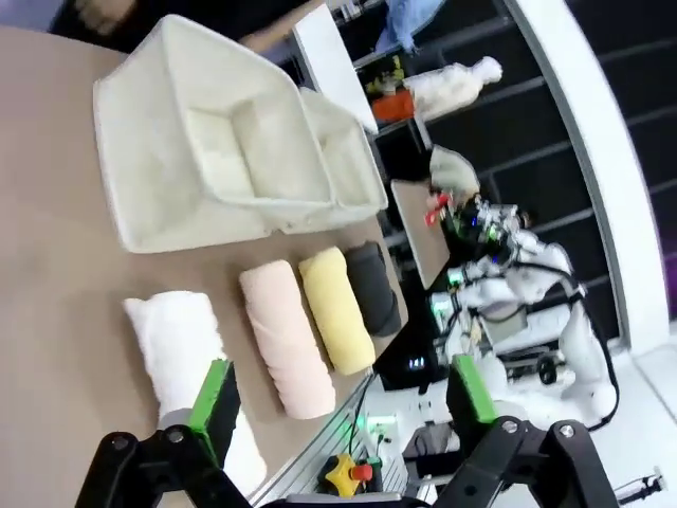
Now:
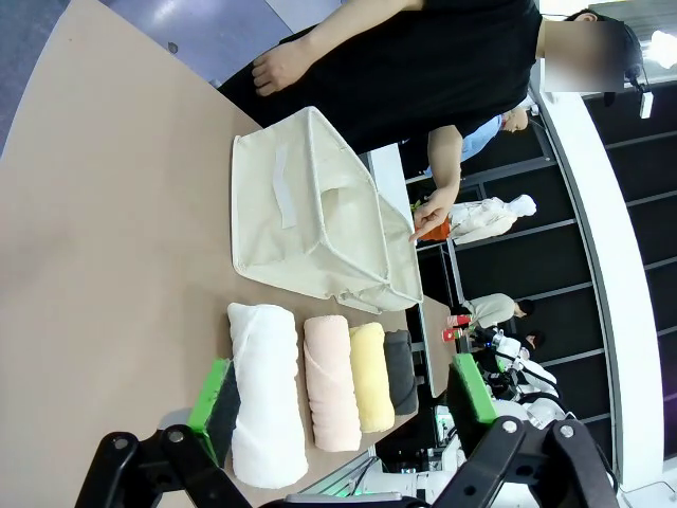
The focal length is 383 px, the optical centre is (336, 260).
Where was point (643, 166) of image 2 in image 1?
[609, 22]
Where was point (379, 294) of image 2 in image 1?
[329, 215]
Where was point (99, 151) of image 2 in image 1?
out of view
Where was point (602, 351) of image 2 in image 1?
[592, 213]
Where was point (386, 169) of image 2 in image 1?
[326, 58]
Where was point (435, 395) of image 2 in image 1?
[427, 286]
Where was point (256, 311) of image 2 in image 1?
[150, 309]
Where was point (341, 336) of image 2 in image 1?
[285, 285]
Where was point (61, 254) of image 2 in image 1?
out of view
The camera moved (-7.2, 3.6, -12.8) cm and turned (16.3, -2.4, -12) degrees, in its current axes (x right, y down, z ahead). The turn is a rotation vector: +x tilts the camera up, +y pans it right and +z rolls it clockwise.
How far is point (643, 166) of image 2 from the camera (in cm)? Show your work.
Match in image 1: (609, 22)
Lens distortion: too large to triangulate
Estimated depth ~ 319.8 cm
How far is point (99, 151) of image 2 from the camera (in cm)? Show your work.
Match in image 1: out of view, so can't triangulate
Estimated depth ~ 31.7 cm
